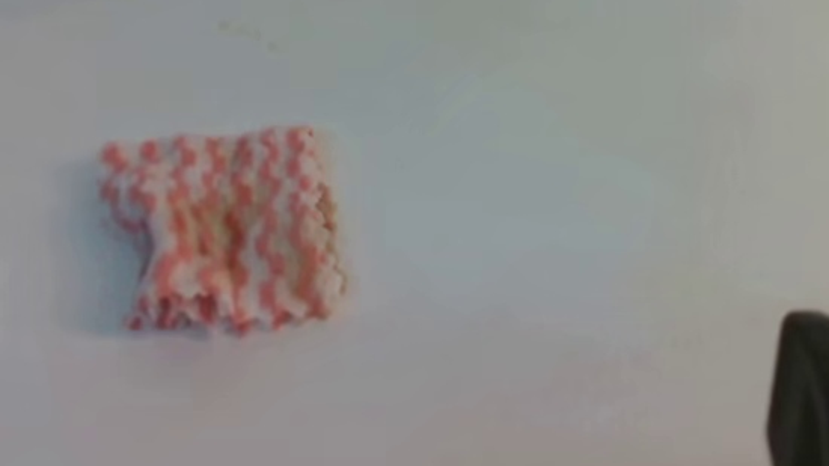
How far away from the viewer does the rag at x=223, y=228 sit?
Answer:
About 35.2 centimetres.
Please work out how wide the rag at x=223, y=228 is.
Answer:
About 7.6 centimetres.
